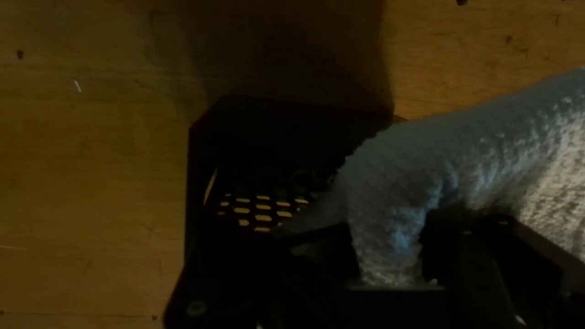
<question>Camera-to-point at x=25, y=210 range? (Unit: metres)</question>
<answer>0.273</answer>
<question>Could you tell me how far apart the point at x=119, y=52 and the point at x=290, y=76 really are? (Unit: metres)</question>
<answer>0.123</answer>
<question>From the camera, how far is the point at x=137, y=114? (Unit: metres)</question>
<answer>0.254</answer>
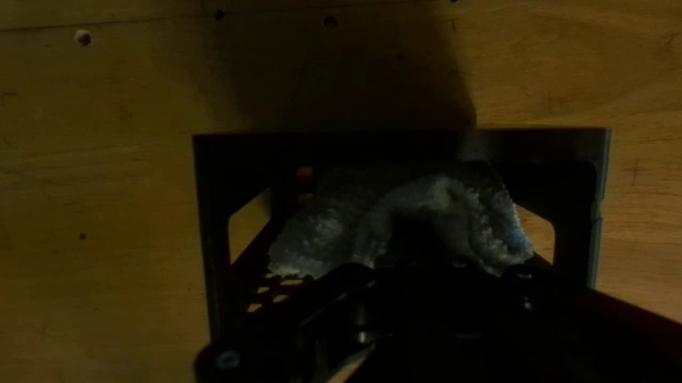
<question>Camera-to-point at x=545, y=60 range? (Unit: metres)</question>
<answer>0.241</answer>
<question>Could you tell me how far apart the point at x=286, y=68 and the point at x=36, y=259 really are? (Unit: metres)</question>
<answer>0.225</answer>
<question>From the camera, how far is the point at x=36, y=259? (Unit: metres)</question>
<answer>0.280</answer>
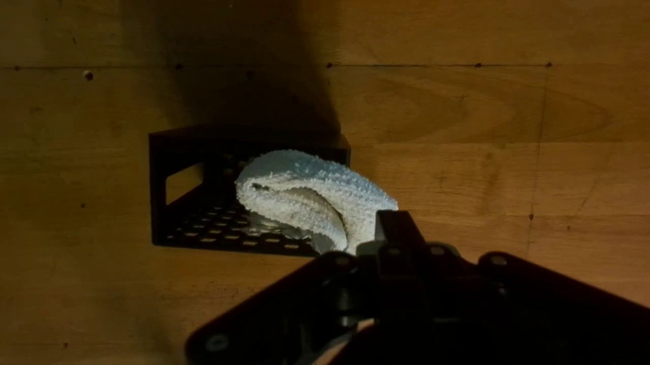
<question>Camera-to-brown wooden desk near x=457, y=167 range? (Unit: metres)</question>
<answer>0.381</answer>
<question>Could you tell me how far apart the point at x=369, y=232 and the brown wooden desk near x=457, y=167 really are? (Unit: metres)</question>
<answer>0.198</answer>
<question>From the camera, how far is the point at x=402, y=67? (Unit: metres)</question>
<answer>0.359</answer>
